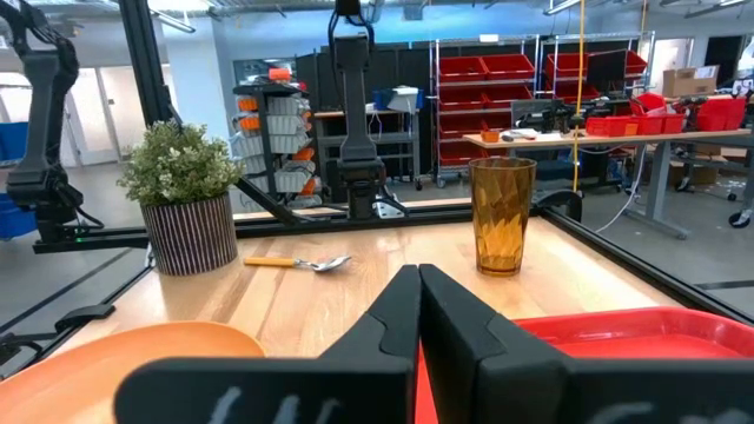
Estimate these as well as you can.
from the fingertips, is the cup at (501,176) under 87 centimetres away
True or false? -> True
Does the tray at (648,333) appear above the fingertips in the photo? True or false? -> False
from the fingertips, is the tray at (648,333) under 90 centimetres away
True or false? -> True
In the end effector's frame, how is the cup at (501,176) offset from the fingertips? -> Right: 14.9 centimetres; down: 7.1 centimetres; forward: 38.4 centimetres
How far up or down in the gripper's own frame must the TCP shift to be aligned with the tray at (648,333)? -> Down: 19.2 centimetres
